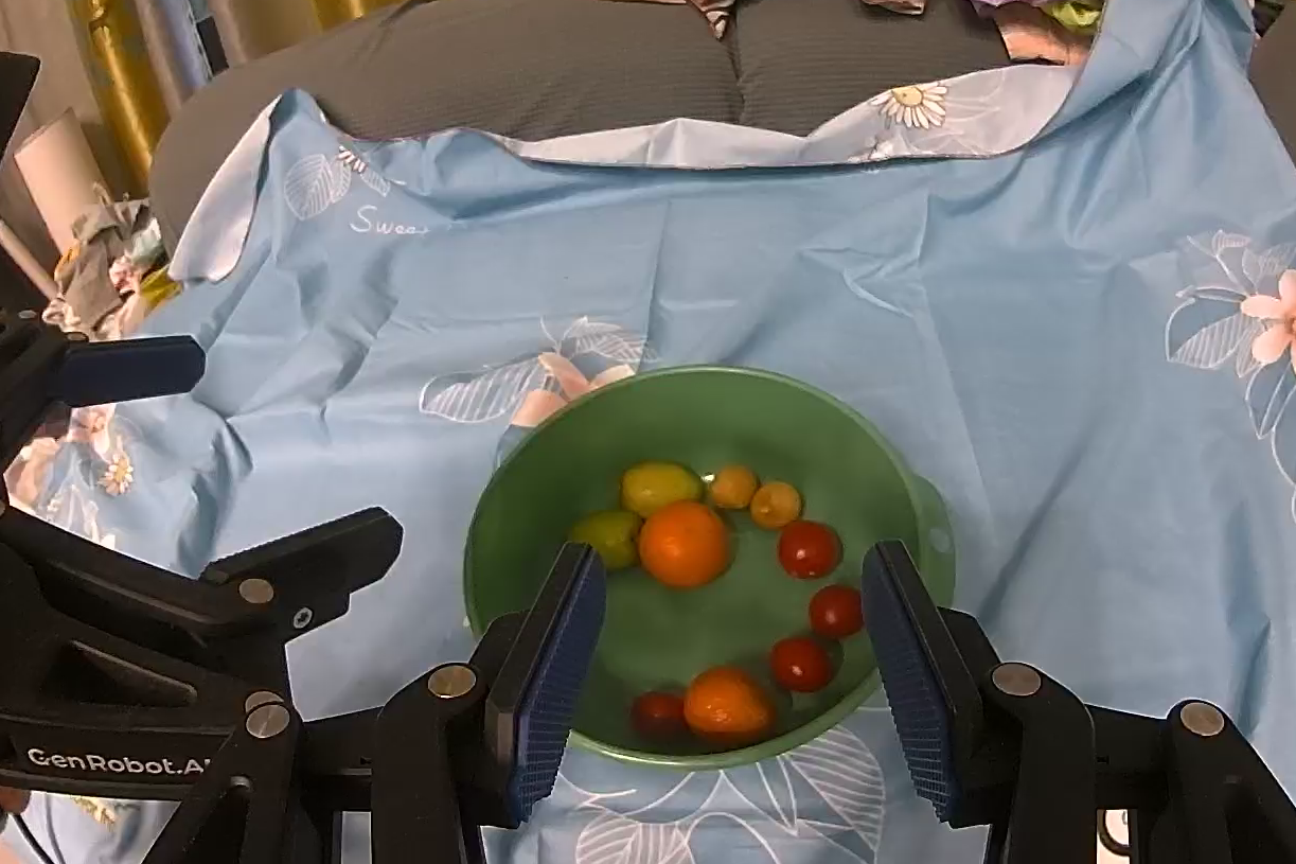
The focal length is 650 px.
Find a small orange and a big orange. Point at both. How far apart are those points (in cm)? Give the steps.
Small orange: at (729, 702), depth ~ 26.9 cm
Big orange: at (685, 545), depth ~ 31.9 cm
Difference in the image plane ~ 6.6 cm
Depth difference = 31.9 - 26.9 = 5.0 cm
Total distance = sqrt(difference in the image plane**2 + depth difference**2) = sqrt(6.6**2 + 5.0**2) = 8.3 cm
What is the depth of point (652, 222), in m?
0.577
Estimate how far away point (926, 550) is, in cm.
26.2
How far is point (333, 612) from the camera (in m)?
0.109
